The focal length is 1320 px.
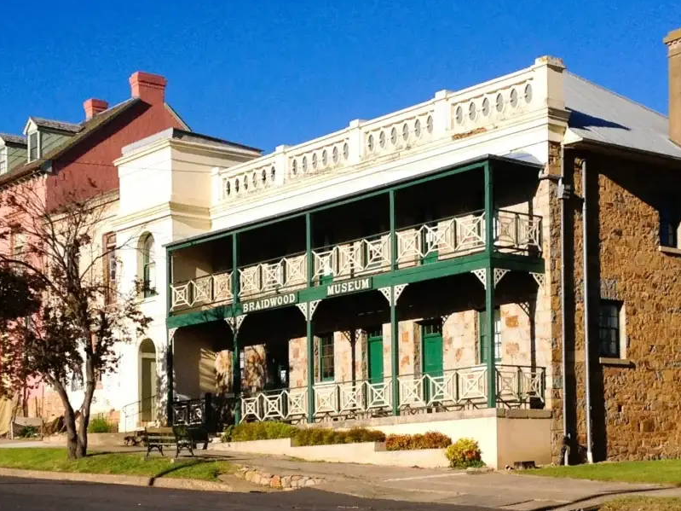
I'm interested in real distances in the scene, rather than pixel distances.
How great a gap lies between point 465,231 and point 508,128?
2.31 m

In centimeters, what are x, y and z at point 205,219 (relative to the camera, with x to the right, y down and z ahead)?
(-357, -95, 3526)

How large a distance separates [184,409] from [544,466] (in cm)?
1166

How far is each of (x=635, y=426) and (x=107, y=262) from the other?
17.2 m

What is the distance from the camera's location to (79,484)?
79.9 feet

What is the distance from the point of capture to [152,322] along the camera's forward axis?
35.4 metres

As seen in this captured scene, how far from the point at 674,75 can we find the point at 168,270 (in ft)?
45.0

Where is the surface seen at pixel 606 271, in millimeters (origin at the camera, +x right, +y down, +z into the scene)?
(5594, 340, 27746)

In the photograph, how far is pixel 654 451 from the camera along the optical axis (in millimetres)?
27750

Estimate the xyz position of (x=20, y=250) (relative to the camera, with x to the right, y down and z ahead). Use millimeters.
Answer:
(-7876, -125, 32858)

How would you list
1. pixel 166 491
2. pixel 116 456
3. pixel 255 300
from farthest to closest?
pixel 255 300
pixel 116 456
pixel 166 491

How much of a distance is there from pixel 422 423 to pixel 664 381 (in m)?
5.59

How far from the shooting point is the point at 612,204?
28005mm

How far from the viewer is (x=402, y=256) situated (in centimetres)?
2946

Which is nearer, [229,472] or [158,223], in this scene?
[229,472]

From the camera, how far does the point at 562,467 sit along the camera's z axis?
82.8 feet

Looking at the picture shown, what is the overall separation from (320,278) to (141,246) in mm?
7008

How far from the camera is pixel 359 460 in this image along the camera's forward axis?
2662 centimetres

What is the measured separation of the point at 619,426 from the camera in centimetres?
2732

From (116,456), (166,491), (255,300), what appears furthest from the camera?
(255,300)

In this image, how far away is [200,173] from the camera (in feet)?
116

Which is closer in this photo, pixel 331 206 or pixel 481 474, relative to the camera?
pixel 481 474

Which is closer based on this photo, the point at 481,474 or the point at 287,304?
the point at 481,474
